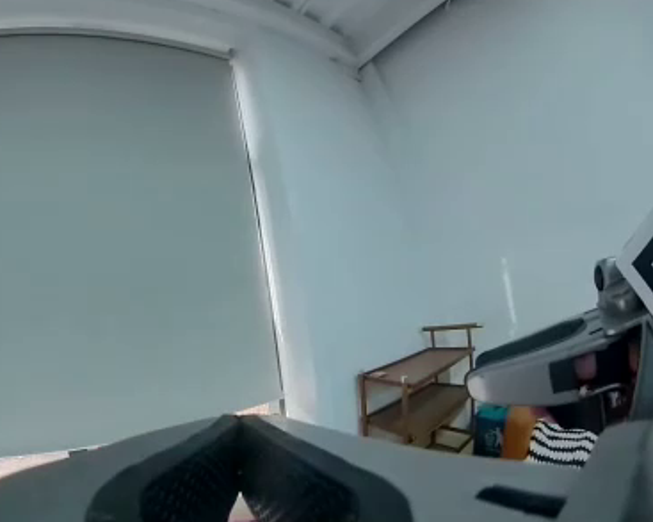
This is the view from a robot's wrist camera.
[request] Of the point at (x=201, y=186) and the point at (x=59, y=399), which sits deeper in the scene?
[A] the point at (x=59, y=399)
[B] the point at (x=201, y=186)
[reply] [B]
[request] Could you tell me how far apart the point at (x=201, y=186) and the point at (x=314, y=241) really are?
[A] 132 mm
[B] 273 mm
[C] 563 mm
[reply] [C]
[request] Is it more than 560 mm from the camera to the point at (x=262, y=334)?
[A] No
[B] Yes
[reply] [B]
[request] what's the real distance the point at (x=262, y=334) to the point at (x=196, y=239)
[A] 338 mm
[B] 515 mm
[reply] [B]
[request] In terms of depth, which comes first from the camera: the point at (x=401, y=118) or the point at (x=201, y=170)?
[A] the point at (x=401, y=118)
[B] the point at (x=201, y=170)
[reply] [B]
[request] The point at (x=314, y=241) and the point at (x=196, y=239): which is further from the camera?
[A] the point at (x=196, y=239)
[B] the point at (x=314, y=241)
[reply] [B]
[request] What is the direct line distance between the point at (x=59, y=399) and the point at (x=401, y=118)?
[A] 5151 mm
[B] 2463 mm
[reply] [B]
